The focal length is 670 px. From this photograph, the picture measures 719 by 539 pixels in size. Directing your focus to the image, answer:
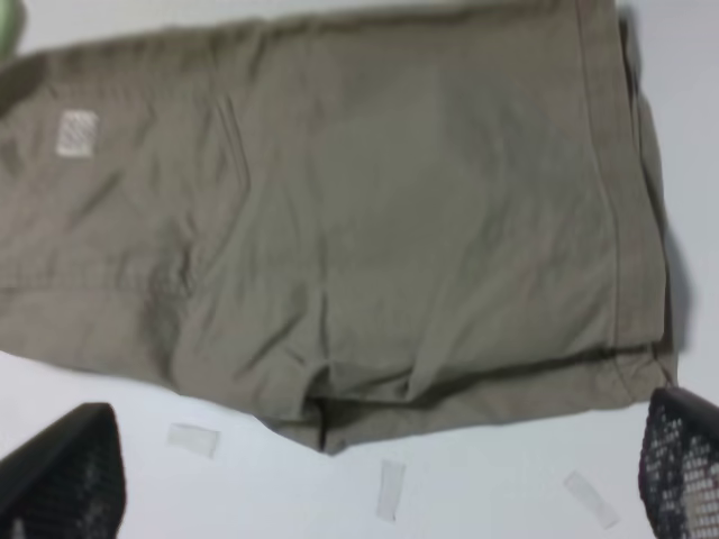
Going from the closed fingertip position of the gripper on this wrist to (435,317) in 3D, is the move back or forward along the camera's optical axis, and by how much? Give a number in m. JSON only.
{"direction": "forward", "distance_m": 0.232}

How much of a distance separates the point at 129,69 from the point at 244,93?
9.3cm

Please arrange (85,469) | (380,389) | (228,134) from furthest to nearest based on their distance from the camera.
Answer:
(228,134)
(380,389)
(85,469)

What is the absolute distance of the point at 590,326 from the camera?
0.345 m

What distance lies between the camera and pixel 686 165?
369mm

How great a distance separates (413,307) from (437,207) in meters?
0.060

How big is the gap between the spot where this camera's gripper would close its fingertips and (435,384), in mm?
231

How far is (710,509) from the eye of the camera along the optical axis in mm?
101

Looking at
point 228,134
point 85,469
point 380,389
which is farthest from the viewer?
point 228,134

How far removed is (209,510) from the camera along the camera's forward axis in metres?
0.398

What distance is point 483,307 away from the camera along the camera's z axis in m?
0.350

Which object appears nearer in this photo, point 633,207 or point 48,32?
point 633,207

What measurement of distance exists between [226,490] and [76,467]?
315 millimetres

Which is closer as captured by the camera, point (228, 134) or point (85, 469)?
point (85, 469)

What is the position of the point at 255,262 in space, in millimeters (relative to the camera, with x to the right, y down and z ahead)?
(-59, -7, 395)

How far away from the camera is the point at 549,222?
0.365 m

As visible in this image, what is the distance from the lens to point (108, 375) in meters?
0.437

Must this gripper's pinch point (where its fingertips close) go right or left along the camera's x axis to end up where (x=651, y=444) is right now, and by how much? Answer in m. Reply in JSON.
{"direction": "right", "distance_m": 0.046}

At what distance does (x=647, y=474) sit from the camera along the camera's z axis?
11.9 cm

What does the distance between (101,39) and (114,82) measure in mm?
35

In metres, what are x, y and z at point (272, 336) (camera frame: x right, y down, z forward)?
(-0.047, 0.035, 0.372)

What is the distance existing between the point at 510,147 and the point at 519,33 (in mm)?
82

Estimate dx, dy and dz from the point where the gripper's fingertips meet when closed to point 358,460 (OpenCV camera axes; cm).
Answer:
(-0.4, 7.5, 26.4)

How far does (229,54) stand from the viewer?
0.458 meters

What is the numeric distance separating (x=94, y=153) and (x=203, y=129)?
80 mm

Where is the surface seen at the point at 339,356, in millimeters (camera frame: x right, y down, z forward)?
(-9, 43, 354)
